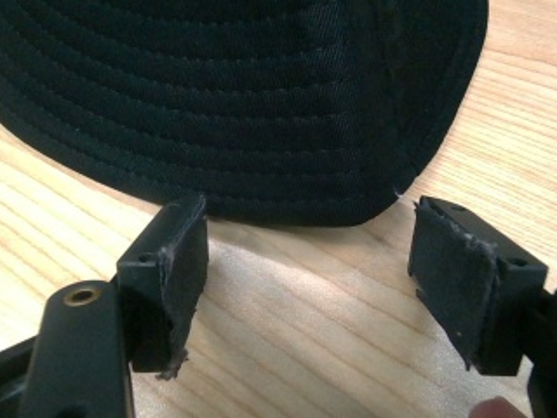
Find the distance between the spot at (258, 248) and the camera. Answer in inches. I'd estimate 4.4 inches.
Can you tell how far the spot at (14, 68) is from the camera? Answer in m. Close to 0.131 meters.
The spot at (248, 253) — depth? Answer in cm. About 11.0 centimeters.
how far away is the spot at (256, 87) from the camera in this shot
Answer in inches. The depth is 3.7 inches.
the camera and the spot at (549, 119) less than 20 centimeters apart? yes
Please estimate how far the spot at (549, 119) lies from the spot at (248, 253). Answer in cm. Straight line: 11.9 centimeters.
